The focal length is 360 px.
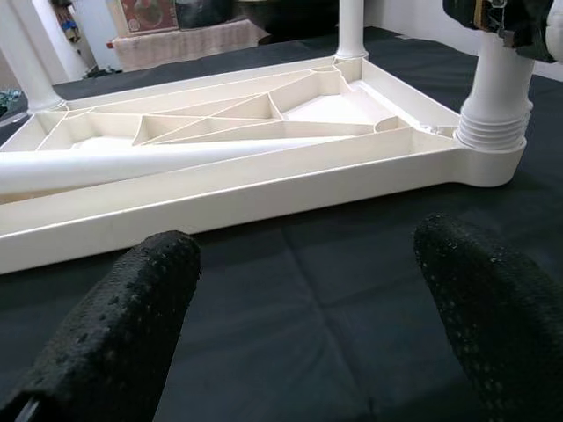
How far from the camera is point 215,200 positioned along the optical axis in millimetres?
261

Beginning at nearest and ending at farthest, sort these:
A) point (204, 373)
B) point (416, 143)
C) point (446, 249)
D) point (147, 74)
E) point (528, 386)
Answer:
point (528, 386), point (446, 249), point (204, 373), point (416, 143), point (147, 74)

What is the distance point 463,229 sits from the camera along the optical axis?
0.273 ft

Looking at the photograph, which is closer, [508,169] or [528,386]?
[528,386]

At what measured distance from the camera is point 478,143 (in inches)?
10.54

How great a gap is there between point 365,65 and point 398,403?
45.6 cm

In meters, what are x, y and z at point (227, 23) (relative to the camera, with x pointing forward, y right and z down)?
(1.169, -0.181, -0.611)

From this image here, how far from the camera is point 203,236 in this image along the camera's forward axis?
0.891 ft

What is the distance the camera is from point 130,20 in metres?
1.109

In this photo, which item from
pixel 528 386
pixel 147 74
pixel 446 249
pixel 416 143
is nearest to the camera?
pixel 528 386

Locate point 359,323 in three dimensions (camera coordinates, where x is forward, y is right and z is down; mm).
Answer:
(195, 42, 62)

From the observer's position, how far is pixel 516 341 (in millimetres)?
64

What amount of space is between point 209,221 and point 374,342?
14.4 centimetres

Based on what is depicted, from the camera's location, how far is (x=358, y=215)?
274 mm

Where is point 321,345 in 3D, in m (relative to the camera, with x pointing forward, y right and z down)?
(0.186, 0.020, 0.070)

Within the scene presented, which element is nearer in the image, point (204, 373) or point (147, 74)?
point (204, 373)

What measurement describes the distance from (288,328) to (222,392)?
1.85 inches

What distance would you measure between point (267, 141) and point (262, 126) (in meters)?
0.025

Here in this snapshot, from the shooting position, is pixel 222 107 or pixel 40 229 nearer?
pixel 40 229

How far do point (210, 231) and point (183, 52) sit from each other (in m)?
1.069

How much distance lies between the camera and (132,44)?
44.12 inches

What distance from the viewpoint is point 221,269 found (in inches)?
9.49

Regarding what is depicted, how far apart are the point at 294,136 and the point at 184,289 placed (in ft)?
0.925
